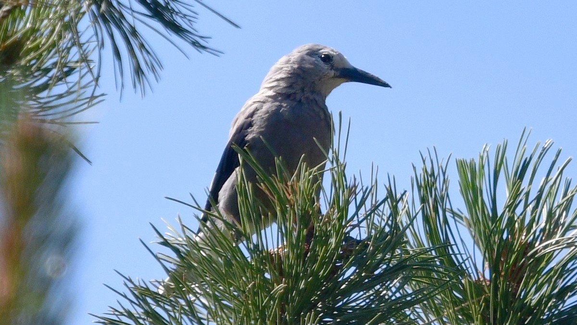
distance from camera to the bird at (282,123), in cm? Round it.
About 71cm.
